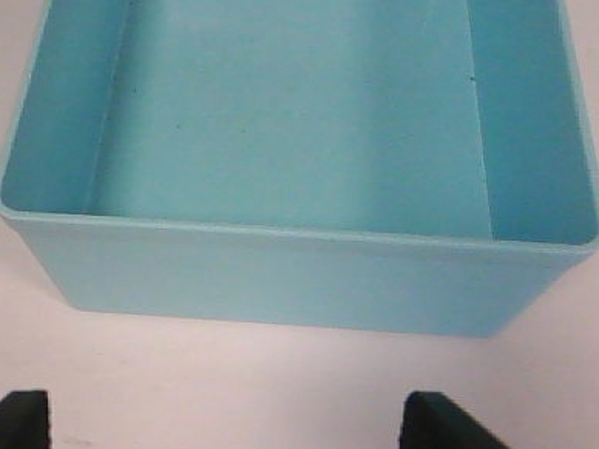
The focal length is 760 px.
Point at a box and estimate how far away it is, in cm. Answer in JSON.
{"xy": [298, 118], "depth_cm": 44.3}
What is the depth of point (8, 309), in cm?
38.8
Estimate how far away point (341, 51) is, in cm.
46.8
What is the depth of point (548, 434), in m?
0.358
